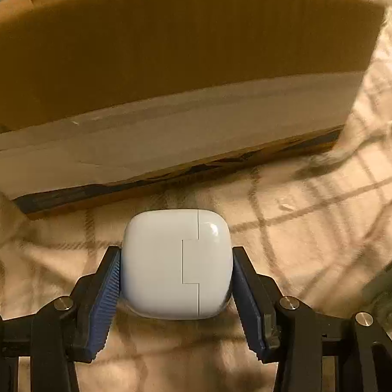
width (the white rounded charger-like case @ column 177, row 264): 4.7 cm
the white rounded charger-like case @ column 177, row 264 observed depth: 10.3 cm
